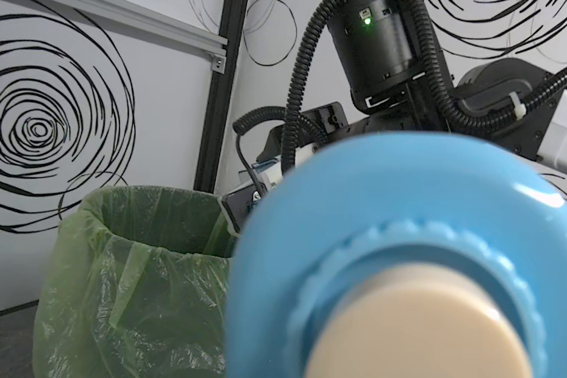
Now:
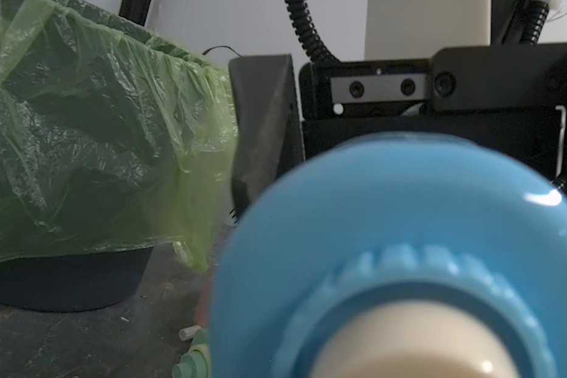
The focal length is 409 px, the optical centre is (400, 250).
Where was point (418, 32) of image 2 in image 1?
out of view
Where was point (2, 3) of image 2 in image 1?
[115, 254]
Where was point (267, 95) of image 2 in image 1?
moved
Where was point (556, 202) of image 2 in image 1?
moved
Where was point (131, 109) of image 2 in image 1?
[212, 316]
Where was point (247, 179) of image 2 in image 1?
moved
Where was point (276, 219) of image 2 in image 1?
moved
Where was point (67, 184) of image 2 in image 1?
out of view
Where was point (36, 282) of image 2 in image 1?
out of view
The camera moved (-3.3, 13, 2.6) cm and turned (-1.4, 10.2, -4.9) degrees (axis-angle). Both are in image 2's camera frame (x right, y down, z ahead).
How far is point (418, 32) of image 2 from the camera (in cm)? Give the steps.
In image 1: out of view, so can't triangulate
Depth ≈ 15.6 cm
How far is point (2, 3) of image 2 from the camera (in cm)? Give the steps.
In image 1: (115, 254)
Lens distortion: small, but non-square pixels can throw off triangulation
Depth ≈ 27.5 cm
